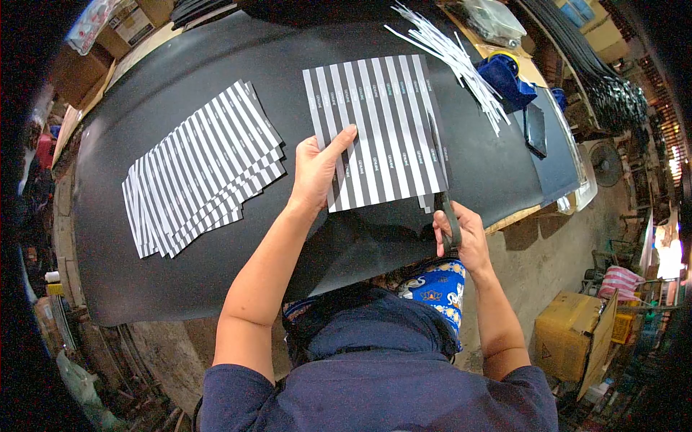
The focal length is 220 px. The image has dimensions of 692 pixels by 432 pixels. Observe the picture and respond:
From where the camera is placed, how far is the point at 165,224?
312 mm

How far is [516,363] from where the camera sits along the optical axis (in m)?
0.209

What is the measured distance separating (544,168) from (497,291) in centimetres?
37.9

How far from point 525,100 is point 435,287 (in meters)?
0.563

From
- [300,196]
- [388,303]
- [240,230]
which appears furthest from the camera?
[388,303]

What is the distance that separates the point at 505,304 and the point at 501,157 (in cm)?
30.7

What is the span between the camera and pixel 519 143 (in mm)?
406

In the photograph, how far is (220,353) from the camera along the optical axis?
0.200m

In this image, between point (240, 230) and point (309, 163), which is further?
point (240, 230)

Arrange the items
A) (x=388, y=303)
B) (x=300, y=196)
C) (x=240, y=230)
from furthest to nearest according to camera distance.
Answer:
(x=388, y=303), (x=240, y=230), (x=300, y=196)

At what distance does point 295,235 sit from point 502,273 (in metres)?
1.449

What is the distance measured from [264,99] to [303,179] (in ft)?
0.751

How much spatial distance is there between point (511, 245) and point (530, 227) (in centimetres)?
26.8

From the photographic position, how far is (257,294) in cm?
26.1

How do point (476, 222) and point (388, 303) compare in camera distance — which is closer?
point (476, 222)

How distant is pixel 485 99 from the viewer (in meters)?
0.399

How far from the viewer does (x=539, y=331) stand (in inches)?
44.45

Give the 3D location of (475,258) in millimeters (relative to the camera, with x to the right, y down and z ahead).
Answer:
(157, 61, 262)

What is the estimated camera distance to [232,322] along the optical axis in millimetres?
248

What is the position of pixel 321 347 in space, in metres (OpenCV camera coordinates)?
(-0.062, 0.226, 0.318)

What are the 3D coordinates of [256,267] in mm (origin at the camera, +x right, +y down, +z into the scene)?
(-135, 72, 265)

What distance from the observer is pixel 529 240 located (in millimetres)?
1254
